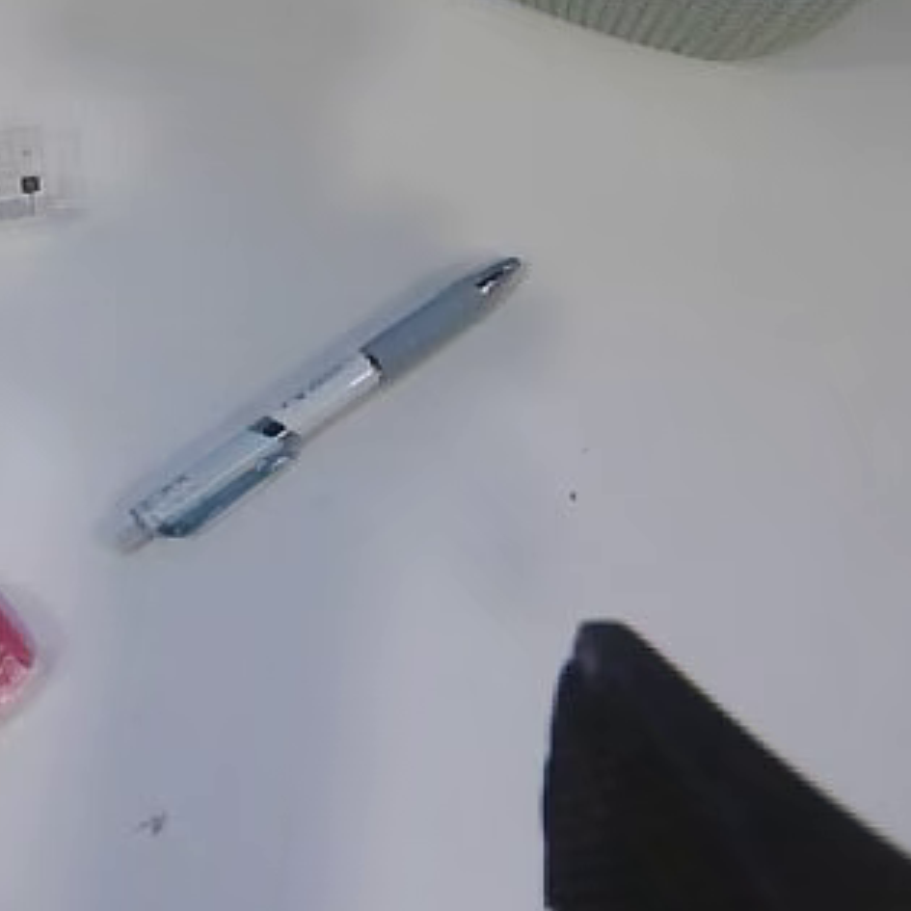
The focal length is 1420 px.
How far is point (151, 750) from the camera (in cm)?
40.5
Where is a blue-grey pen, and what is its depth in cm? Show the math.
Location: (264, 446)
Edge pixels: (126, 548), (518, 261)
Size in the image = √((518 - 126)² + (548 - 261)²) = 486 px
Actual size ≈ 14.5 cm
Depth = focal length × actual size / size in the image = 1420 × 14.5 / 486 = 42.4 cm
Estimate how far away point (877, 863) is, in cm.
8.2
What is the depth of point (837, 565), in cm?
40.6
